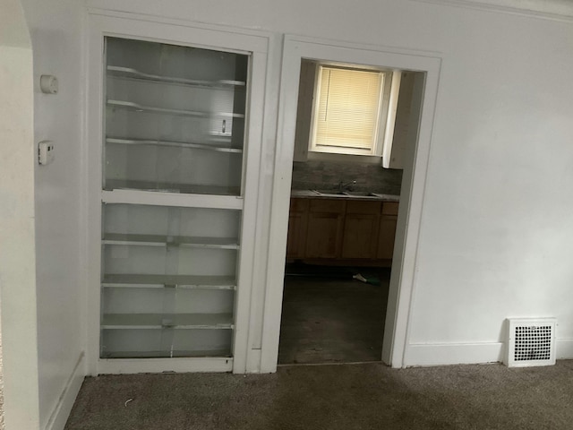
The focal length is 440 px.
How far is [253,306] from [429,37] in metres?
1.94

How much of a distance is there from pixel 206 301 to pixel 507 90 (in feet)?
7.71

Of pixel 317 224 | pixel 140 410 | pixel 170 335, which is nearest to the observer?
pixel 140 410

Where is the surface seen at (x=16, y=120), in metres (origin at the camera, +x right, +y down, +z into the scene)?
(-0.98, -0.34, 1.60)

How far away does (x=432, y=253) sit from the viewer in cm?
290

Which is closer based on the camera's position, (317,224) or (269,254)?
(269,254)

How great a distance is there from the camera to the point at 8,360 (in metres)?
1.76

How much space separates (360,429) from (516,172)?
6.24 ft

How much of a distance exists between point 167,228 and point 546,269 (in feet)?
8.58

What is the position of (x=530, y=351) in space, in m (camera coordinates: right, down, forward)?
(1.72, 0.96, 3.10)

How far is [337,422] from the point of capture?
2.36 meters

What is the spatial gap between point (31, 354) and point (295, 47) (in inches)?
77.8

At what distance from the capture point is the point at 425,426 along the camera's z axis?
237cm

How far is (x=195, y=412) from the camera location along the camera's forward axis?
2.36 metres

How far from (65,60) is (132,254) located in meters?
1.18

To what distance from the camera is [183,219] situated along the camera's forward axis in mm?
2734

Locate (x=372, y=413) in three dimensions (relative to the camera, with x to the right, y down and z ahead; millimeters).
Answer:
(484, 1110, 2465)

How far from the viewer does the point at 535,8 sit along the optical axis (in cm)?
269

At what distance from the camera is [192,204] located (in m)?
2.57

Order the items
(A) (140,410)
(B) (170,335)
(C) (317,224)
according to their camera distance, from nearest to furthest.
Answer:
(A) (140,410) < (B) (170,335) < (C) (317,224)

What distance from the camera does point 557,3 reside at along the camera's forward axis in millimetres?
2688

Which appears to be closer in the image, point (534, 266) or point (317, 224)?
point (534, 266)

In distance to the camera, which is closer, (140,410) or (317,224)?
(140,410)
